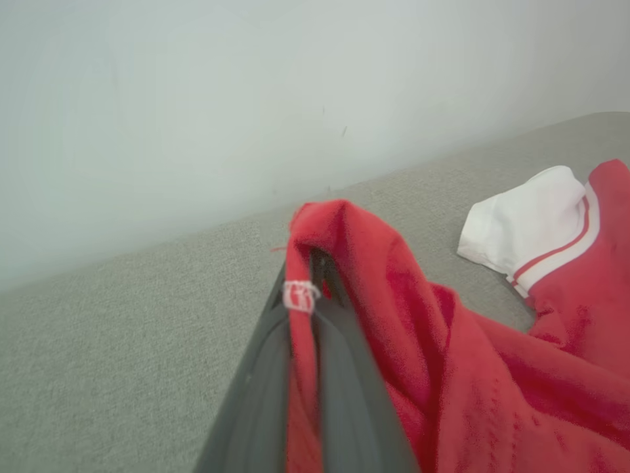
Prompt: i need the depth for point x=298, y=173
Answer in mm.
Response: Roughly 496 mm from the viewpoint.

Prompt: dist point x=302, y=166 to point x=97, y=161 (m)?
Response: Approximately 0.271 m.

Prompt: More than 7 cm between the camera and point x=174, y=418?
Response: Yes.

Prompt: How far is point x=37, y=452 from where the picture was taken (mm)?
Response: Approximately 153 mm.

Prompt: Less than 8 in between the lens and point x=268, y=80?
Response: No.

